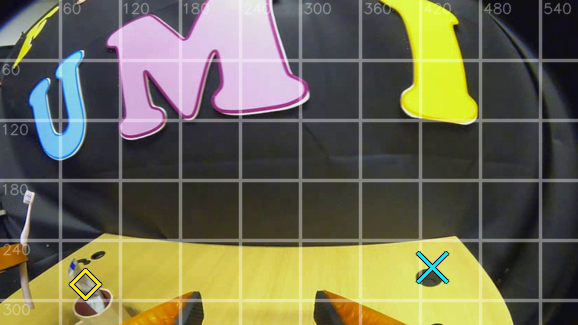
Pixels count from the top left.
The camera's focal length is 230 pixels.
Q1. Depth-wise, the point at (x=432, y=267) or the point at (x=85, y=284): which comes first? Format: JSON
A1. {"answer": "point at (x=85, y=284)"}

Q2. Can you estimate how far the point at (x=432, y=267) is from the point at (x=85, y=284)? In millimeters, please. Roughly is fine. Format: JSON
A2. {"answer_mm": 609}

